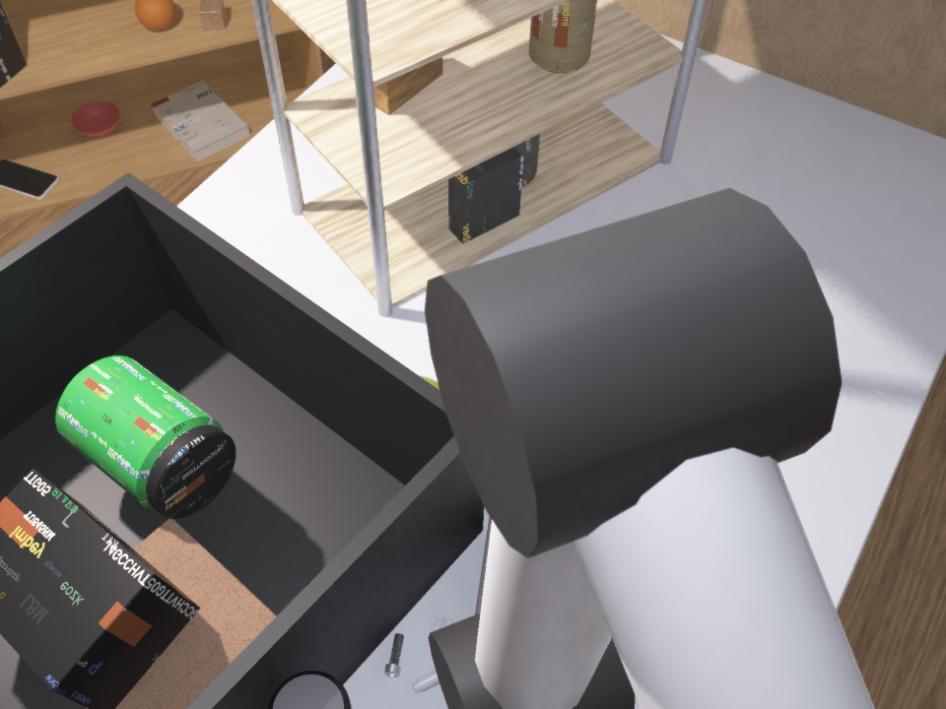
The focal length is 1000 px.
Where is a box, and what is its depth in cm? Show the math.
Pixel: (485, 195)
Opposite edges: (448, 215), (521, 178)
Span in the image = sqrt((521 - 448)**2 + (215 - 178)**2) = 82 px
Real span ~ 8.3 cm
Depth = focal length * real span / span in the image = 1000 * 8.3 / 82 = 101.2 cm
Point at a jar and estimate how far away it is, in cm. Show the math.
Pixel: (146, 436)
Opposite edges: (75, 376), (217, 494)
Span in the image = sqrt((217 - 75)**2 + (494 - 376)**2) = 185 px
Real span ~ 14.5 cm
Depth = focal length * real span / span in the image = 1000 * 14.5 / 185 = 78.4 cm
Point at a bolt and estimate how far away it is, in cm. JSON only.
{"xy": [395, 657], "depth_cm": 77.8}
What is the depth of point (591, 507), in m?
0.267
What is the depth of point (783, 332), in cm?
26.7
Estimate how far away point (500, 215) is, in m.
1.043
